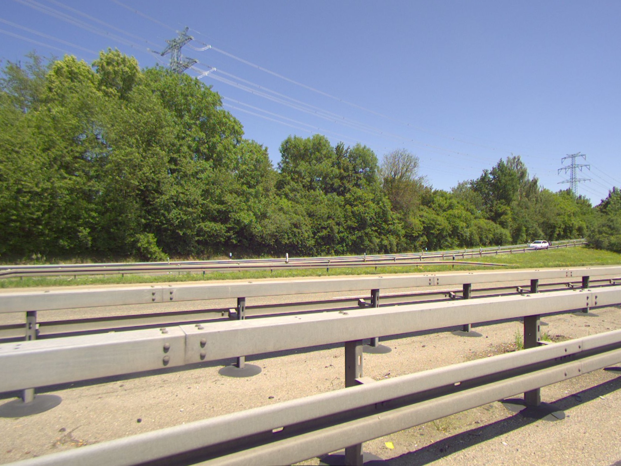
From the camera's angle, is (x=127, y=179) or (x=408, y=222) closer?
(x=127, y=179)

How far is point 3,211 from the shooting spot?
25.8m

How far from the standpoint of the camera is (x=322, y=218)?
43763mm

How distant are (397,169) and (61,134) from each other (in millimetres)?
38721

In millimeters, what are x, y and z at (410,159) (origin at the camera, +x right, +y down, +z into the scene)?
(13853, -9873, 52841)

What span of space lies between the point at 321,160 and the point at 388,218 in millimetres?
11856

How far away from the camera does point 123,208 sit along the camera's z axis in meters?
31.5

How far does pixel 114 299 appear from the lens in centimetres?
1107

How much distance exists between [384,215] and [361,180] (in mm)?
5813

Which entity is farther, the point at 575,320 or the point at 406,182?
the point at 406,182

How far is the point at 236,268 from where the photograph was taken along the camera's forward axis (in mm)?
25276

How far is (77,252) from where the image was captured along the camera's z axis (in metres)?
29.8

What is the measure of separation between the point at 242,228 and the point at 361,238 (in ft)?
54.9

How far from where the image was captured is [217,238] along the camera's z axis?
1466 inches

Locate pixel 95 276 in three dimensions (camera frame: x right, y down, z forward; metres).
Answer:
(-10.30, 2.01, 18.50)

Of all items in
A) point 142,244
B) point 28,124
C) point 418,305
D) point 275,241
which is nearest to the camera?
point 418,305

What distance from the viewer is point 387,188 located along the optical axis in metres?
54.4

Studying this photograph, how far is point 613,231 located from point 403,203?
115ft

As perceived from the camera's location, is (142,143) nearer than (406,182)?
Yes

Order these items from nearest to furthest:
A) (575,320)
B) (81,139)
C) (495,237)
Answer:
(575,320), (81,139), (495,237)

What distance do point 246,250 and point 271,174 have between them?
31.6 ft

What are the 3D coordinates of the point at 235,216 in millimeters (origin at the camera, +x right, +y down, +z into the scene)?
(-7381, -1542, 37936)

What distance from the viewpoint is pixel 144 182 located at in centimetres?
3322
